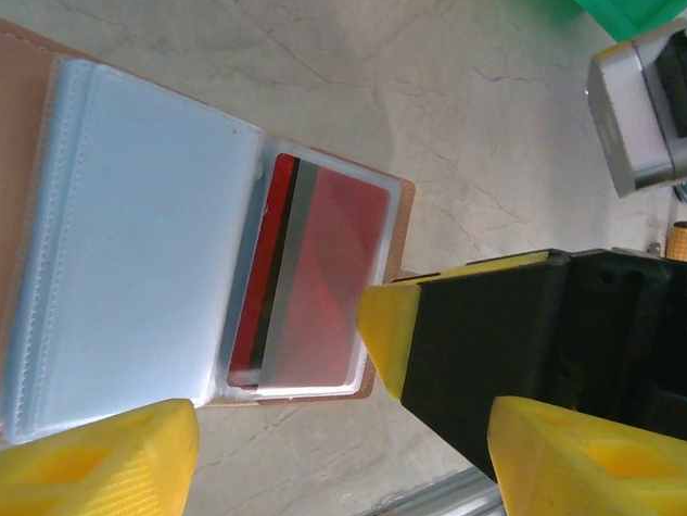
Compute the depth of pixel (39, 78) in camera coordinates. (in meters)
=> 0.115 meters.
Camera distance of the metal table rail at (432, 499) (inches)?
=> 10.1 inches.
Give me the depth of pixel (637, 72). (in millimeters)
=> 111 millimeters.
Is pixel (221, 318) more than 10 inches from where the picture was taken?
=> No.
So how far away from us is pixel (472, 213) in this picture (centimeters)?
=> 23.7 centimeters.
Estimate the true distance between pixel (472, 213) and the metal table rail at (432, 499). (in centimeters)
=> 17.2 centimeters.
